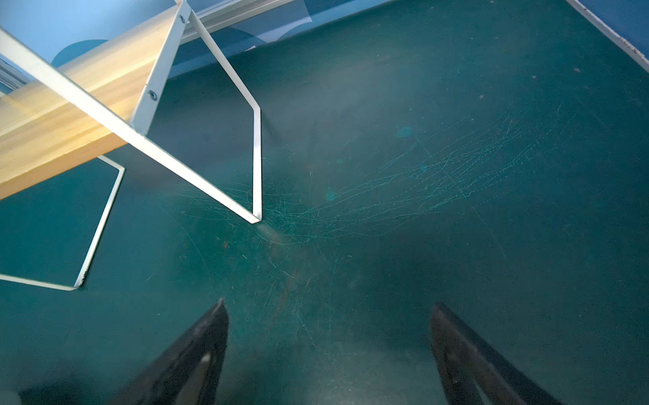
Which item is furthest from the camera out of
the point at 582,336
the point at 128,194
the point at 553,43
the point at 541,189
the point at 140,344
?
the point at 128,194

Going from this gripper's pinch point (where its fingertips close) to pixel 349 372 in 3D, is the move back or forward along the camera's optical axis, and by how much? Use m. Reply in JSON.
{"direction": "forward", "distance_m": 0.095}

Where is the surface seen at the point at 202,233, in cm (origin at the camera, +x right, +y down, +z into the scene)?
(-16.2, 5.3, 30.5)

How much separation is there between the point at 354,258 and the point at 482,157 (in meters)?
0.173

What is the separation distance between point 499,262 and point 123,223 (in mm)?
497

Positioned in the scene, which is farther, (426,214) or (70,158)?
(426,214)

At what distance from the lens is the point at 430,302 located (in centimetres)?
19.8

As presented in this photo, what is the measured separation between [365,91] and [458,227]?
226mm

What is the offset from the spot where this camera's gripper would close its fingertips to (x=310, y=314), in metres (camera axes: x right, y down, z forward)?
(-0.013, 0.061, 0.125)

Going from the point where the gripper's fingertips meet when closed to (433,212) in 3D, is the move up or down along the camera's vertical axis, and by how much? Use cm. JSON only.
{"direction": "up", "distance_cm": 3.0}

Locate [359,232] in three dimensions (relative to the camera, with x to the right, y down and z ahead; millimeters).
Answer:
(39, 42, 246)

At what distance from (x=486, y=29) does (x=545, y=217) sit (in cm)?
28.7

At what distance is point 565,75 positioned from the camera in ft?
0.881

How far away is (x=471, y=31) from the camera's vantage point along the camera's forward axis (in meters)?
0.347

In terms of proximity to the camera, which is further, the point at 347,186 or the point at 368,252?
the point at 347,186

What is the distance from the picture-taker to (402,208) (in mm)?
245

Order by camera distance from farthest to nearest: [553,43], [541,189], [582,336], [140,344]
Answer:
[553,43]
[140,344]
[541,189]
[582,336]

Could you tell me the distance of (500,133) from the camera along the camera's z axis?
0.839 feet

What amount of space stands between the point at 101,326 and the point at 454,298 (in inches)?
15.72

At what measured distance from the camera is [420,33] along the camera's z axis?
380mm

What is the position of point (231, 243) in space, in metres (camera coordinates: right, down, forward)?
(-0.115, 0.062, 0.284)

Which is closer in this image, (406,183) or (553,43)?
(406,183)

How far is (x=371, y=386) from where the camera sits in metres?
0.182

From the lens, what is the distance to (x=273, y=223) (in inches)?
11.06

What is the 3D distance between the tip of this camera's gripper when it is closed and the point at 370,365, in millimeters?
132

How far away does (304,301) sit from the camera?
0.227 m

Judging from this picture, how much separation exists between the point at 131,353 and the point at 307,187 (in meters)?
0.261
